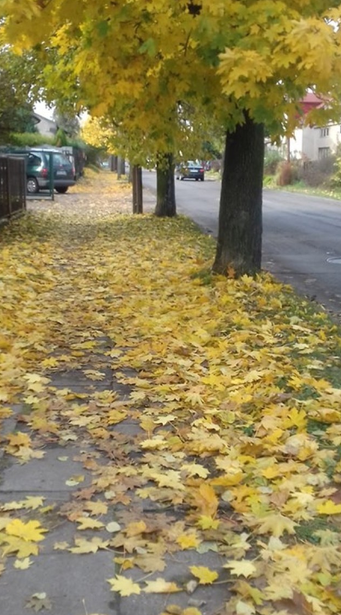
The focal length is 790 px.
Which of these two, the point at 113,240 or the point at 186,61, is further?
the point at 113,240

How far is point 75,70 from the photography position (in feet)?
30.7

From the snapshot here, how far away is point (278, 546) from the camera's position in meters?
3.35

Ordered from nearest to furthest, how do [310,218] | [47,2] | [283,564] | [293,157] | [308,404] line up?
1. [283,564]
2. [308,404]
3. [47,2]
4. [310,218]
5. [293,157]

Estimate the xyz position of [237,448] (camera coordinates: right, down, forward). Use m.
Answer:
(0.37, 0.79, 4.41)

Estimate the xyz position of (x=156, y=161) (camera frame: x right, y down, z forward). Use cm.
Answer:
(-33, -344, 1847)

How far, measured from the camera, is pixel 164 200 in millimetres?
20663

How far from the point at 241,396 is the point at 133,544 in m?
2.00

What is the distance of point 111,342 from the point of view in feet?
22.8

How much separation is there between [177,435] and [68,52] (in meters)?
10.2

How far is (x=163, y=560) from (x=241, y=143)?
6.86m

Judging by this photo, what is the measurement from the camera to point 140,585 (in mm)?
3083

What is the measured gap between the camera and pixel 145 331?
7145 millimetres

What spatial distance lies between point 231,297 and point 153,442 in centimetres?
411

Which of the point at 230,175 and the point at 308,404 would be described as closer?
the point at 308,404

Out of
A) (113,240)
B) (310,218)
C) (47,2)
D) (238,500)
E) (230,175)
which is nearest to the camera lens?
(238,500)

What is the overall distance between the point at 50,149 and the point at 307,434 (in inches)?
1329

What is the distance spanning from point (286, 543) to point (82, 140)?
2000 inches

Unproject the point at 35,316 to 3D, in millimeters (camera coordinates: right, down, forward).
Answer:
(-1365, 90, 7944)

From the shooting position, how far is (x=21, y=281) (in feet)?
33.2

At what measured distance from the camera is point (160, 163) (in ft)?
61.5

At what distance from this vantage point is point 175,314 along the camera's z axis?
25.7ft

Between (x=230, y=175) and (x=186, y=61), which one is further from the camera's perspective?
(x=230, y=175)
